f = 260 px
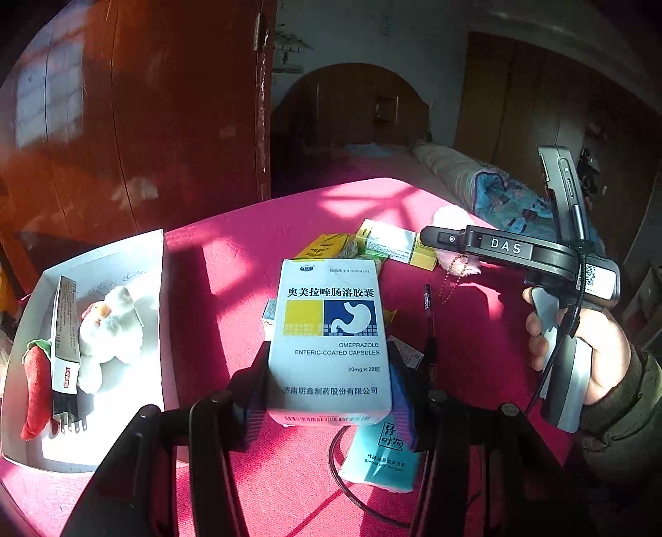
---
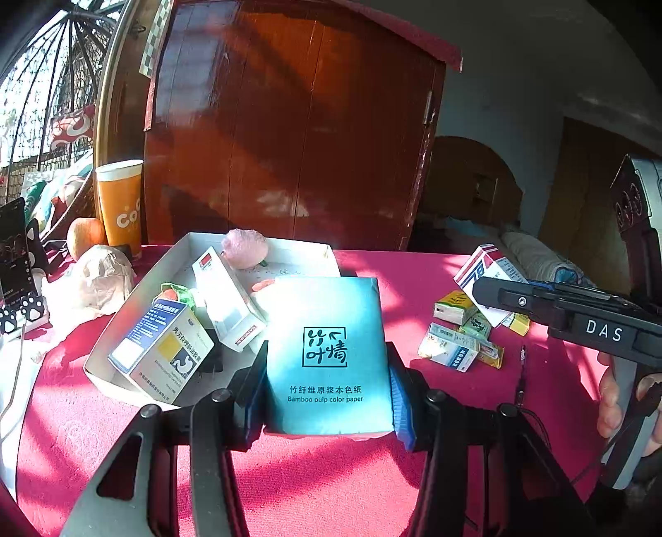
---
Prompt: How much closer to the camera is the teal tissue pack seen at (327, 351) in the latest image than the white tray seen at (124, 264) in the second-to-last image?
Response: 18.9 cm

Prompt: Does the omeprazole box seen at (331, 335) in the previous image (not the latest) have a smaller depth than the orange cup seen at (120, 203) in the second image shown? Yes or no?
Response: Yes

